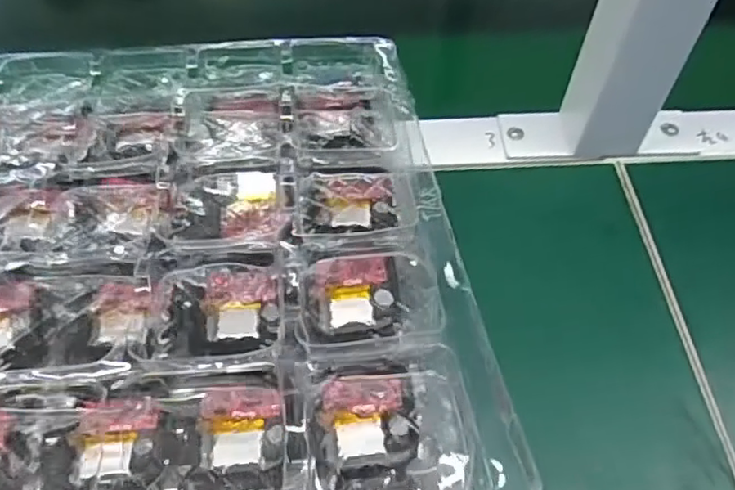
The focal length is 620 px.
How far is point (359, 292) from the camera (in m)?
0.262
